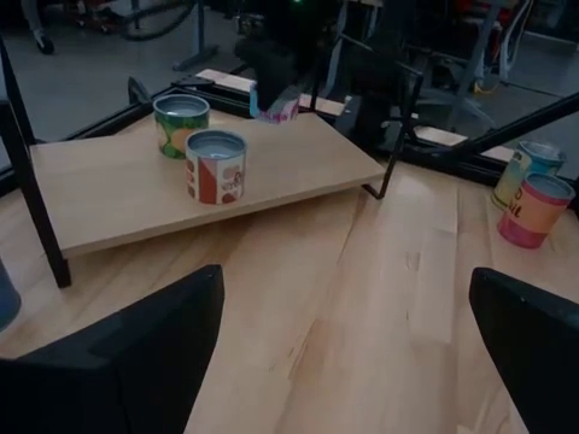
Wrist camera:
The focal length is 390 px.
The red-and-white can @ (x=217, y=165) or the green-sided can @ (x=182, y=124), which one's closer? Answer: The red-and-white can.
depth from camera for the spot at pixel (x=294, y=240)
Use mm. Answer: 461 millimeters.
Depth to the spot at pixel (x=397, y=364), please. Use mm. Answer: 342 millimeters.
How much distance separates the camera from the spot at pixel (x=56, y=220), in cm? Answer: 38.3 centimeters.
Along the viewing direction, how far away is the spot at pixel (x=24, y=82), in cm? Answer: 268.9 centimeters.
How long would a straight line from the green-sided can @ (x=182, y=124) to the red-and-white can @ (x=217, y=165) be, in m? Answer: 0.100 meters.
